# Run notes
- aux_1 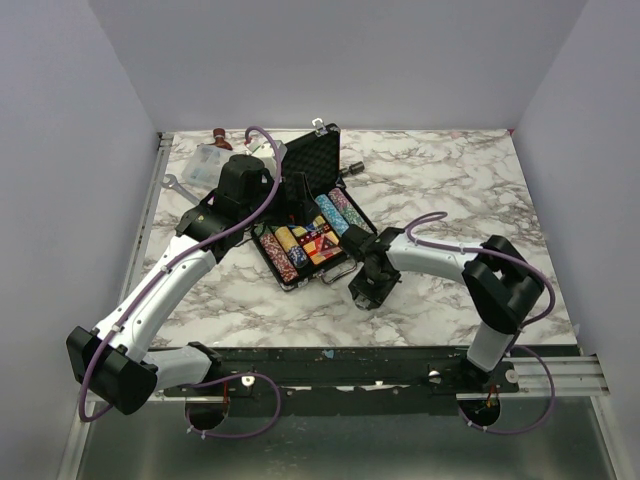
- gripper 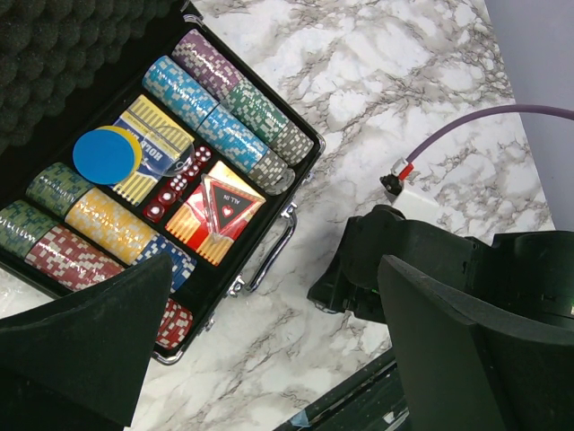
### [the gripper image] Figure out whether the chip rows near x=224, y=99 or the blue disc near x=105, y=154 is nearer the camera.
The closer one is the blue disc.

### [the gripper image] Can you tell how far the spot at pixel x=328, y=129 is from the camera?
46.9 cm or so.

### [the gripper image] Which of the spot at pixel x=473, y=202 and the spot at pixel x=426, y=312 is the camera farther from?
The spot at pixel x=473, y=202, by depth.

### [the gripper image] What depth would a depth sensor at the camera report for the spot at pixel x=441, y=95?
About 57.0 cm from the camera.

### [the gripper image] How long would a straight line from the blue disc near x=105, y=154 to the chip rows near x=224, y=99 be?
I'd say 13.1 cm.

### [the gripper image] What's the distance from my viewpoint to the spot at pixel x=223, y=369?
About 38.3 cm.

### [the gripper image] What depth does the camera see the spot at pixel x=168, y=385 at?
Approximately 35.7 cm.

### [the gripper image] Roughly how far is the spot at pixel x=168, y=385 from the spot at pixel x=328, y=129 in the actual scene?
Looks like 35.7 cm.

